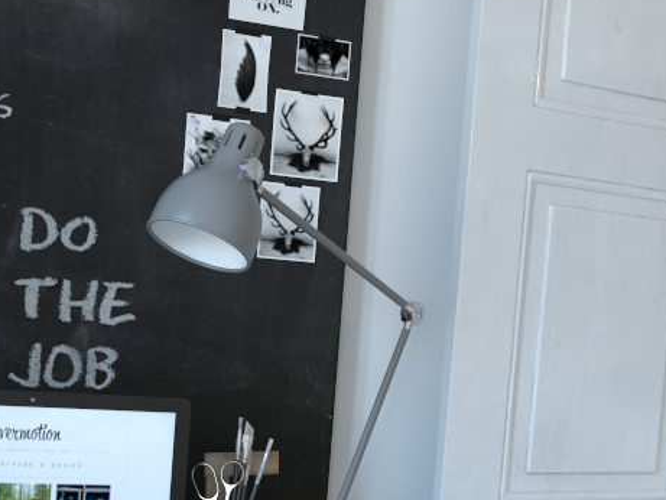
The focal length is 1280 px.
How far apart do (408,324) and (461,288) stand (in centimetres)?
12

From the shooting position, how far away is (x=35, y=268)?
216 cm

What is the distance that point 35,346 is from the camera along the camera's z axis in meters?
2.16

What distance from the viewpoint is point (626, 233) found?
2.39m

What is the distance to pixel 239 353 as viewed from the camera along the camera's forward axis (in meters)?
2.25

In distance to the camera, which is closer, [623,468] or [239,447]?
[239,447]

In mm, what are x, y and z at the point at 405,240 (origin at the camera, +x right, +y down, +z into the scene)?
(135, -17, 2396)

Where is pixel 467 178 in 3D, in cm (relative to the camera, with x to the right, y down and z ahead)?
(23, -12, 224)

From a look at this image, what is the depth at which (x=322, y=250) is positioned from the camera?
229 cm

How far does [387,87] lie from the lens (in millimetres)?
2388

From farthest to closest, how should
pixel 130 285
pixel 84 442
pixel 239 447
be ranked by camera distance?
pixel 130 285, pixel 239 447, pixel 84 442

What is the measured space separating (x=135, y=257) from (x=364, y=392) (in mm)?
489

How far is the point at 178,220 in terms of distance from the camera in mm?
1739

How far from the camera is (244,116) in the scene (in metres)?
2.26

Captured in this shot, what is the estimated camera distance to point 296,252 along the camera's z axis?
89.8 inches

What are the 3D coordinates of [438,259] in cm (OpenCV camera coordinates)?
(20, 2, 241)

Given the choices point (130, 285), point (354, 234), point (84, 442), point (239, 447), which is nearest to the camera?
point (84, 442)

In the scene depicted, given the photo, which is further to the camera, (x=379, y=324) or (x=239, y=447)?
(x=379, y=324)

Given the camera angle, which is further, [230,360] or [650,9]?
[650,9]

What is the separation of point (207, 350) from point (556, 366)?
633 millimetres

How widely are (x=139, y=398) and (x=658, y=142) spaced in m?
1.13

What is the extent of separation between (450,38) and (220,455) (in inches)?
35.2

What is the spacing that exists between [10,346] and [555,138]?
1.00m
